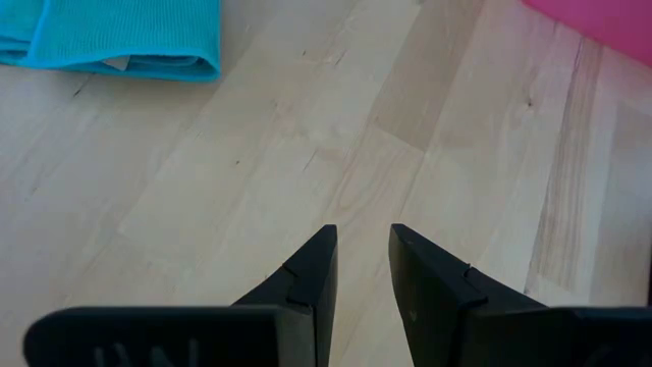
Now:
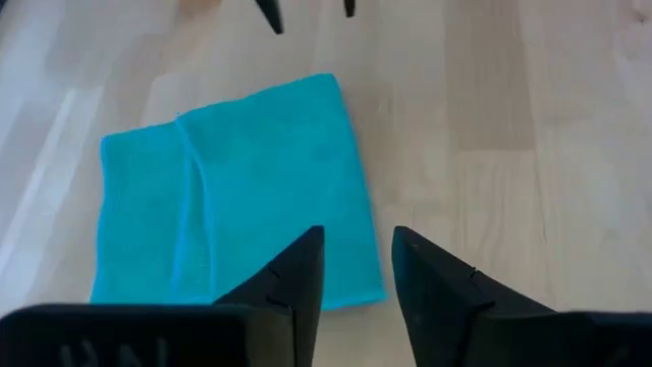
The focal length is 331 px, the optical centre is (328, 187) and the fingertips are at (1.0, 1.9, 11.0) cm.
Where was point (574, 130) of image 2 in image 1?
[455, 153]
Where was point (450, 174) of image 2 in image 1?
[357, 138]
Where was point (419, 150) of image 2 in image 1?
[341, 105]
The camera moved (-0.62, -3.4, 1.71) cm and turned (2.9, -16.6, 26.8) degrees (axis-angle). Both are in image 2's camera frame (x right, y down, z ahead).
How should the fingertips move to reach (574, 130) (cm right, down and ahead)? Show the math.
Same point in image 1: (455, 153)
Lens distortion: small
With the camera's turn undone = (455, 153) rotated by (-2.9, 16.6, -26.8) degrees = (545, 79)
Parallax in y = 79 - 130 = -51 px
Pixels from centre = 79 - 187 = -108 px
Depth = (focal length × move down - pixels from centre × move ahead) / parallax = (331 × (-3.4) - (-108) × 1.71) / (-51) = (-1125.4 - (-184.68)) / (-51) = -940.72 / (-51) = 18.4 cm
Right of the camera ≈ 13.8 cm
Down from the camera ≈ -3.2 cm
From the fingertips = (right, down, depth) - fingertips = (13.8, -3.2, 18.4) - (1.0, 1.9, 11.0) = (12.8, -5.1, 7.4) cm
If I closed now, would that point be between the fingertips? no
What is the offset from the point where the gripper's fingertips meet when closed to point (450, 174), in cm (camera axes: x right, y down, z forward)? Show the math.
Same point in image 1: (357, 138)
Lens distortion: small
With the camera's turn undone = (357, 138) rotated by (-2.9, 16.6, -26.8) degrees = (431, 121)
Parallax in y = 121 - 174 = -53 px
Pixels from centre = 121 - 187 = -66 px
Depth = (focal length × move down - pixels from centre × move ahead) / parallax = (331 × (-3.4) - (-66) × 1.71) / (-53) = (-1125.4 - (-112.86)) / (-53) = -1012.54 / (-53) = 19.1 cm
Right of the camera = (x - centre x) × depth / focal length = (450 - 328) × 19.1 / 331 = 7.0 cm
Down from the camera = (y - centre y) × depth / focal length = (174 - 187) × 19.1 / 331 = -0.8 cm
From the fingertips = (right, down, depth) - fingertips = (7.0, -0.8, 19.1) - (1.0, 1.9, 11.0) = (6.0, -2.7, 8.1) cm
If I closed now, would that point be between the fingertips? no
